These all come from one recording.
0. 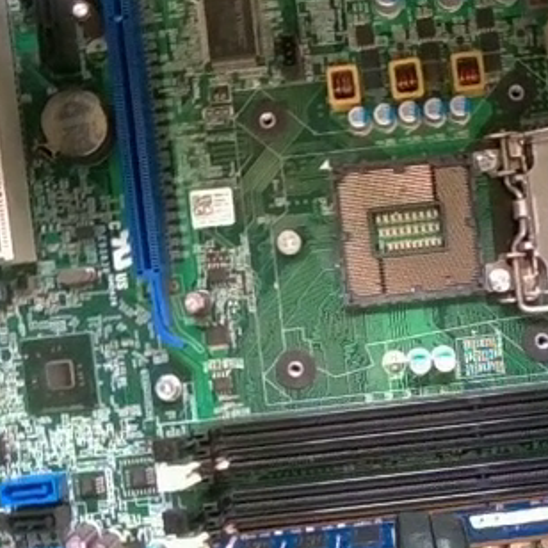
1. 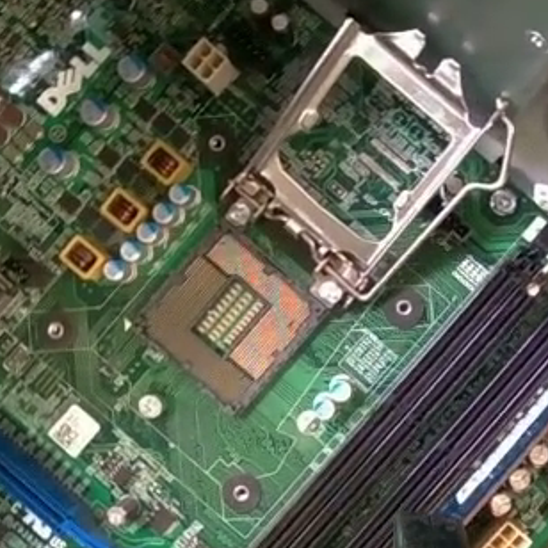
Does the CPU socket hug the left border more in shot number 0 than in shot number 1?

No

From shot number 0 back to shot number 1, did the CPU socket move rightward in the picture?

No

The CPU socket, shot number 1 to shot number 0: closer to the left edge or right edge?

Right edge

